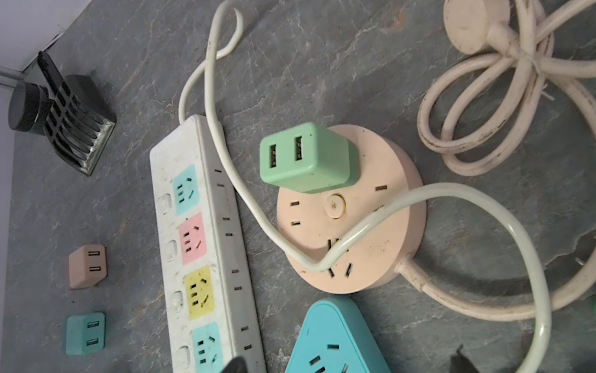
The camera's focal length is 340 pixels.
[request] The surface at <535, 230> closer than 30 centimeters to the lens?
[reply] Yes.
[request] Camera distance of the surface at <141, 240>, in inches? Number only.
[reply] 16.1
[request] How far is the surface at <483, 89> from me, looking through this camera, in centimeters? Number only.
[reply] 19.2
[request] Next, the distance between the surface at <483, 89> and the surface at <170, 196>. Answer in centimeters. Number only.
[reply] 27.1
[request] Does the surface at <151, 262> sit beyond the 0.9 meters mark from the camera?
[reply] No.
